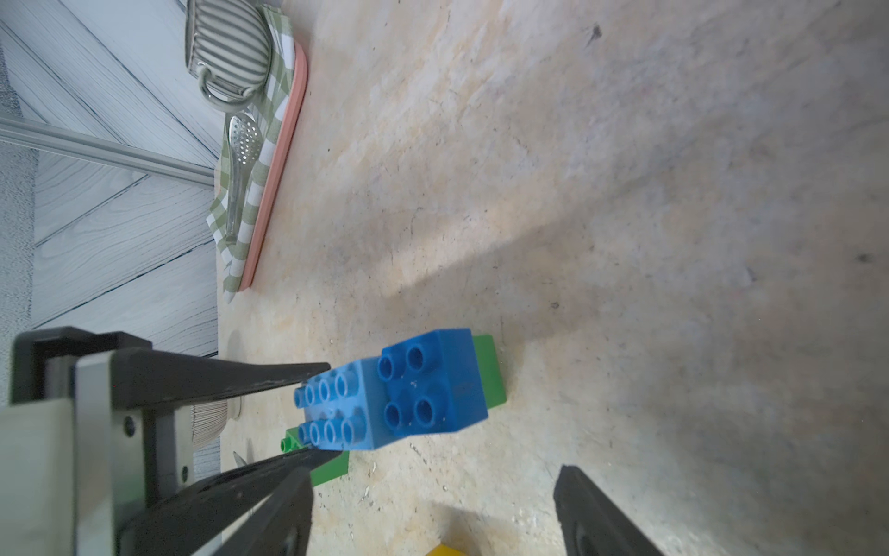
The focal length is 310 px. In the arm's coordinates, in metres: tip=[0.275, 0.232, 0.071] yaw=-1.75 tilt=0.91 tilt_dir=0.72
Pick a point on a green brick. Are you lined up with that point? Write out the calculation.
Green brick: at (490, 370)
Spot straight below the gripper: (537, 424)
Offset right in the picture ≈ -0.020 m
Offset up in the picture ≈ 0.021 m
Picture right, in the arm's axes = (cos(yaw), sin(yaw)) = (cos(-1.75), sin(-1.75)) = (-0.178, -0.984)
Picture up, in the arm's axes = (-sin(yaw), cos(yaw)) = (0.984, -0.178)
Move = offset right * picture right + offset up * picture up = -0.020 * (-0.178, -0.984) + 0.021 * (0.984, -0.178) = (0.024, 0.016) m
New position = tip + move = (0.275, 0.232) + (0.024, 0.016) = (0.299, 0.248) m
Distance to move = sqrt(0.024^2 + 0.016^2) = 0.029 m
Lined up (within 0.02 m)? 0.029 >= 0.02, so no
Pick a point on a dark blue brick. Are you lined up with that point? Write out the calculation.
Dark blue brick: at (432, 385)
Spot straight below the gripper: (537, 424)
Offset right in the picture ≈ -0.012 m
Offset up in the picture ≈ 0.021 m
Picture right, in the arm's axes = (cos(yaw), sin(yaw)) = (cos(-1.75), sin(-1.75)) = (-0.178, -0.984)
Picture up, in the arm's axes = (-sin(yaw), cos(yaw)) = (0.984, -0.178)
Move = offset right * picture right + offset up * picture up = -0.012 * (-0.178, -0.984) + 0.021 * (0.984, -0.178) = (0.023, 0.008) m
New position = tip + move = (0.275, 0.232) + (0.023, 0.008) = (0.298, 0.240) m
Distance to move = sqrt(0.023^2 + 0.008^2) = 0.024 m
Lined up (within 0.02 m)? 0.024 >= 0.02, so no
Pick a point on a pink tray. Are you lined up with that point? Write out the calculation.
Pink tray: at (283, 145)
Spot straight below the gripper: (537, 424)
Offset right in the picture ≈ -0.287 m
Offset up in the picture ≈ 0.214 m
Picture right, in the arm's axes = (cos(yaw), sin(yaw)) = (cos(-1.75), sin(-1.75)) = (-0.178, -0.984)
Picture up, in the arm's axes = (-sin(yaw), cos(yaw)) = (0.984, -0.178)
Move = offset right * picture right + offset up * picture up = -0.287 * (-0.178, -0.984) + 0.214 * (0.984, -0.178) = (0.262, 0.244) m
New position = tip + move = (0.275, 0.232) + (0.262, 0.244) = (0.537, 0.476) m
Distance to move = sqrt(0.262^2 + 0.244^2) = 0.358 m
Lined up (within 0.02 m)? 0.358 >= 0.02, so no
